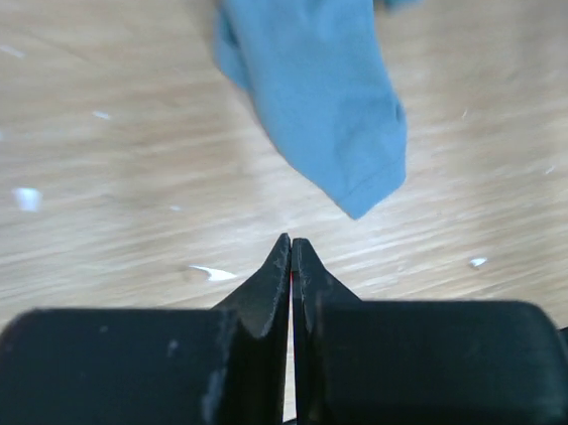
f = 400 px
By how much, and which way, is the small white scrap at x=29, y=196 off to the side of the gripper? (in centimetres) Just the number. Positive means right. -17
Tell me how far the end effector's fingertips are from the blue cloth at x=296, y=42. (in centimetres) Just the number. 13
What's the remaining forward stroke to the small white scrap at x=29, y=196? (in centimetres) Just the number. 8
